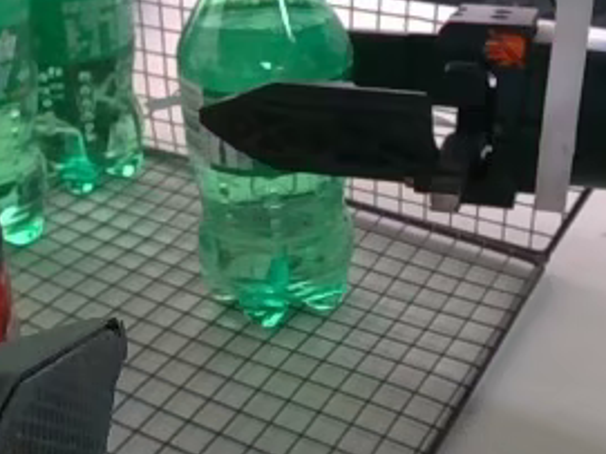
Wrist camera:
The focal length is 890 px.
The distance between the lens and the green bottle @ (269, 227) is 0.323 metres.
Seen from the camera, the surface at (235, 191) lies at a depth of 0.313 metres.
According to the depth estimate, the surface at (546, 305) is 0.363 metres from the camera.
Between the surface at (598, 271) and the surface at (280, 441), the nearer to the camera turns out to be the surface at (280, 441).
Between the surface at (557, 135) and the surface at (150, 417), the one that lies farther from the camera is the surface at (150, 417).
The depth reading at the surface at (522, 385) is 0.318 metres.
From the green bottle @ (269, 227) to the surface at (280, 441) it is 0.078 metres.
